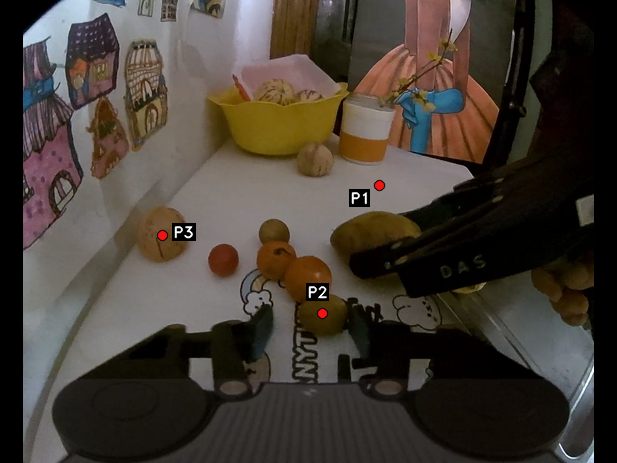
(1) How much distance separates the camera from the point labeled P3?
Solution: Close to 18.1 centimetres.
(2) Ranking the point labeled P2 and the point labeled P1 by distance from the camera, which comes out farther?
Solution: That would be the point labeled P1.
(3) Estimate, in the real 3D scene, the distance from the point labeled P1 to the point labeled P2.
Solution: roughly 24.2 centimetres
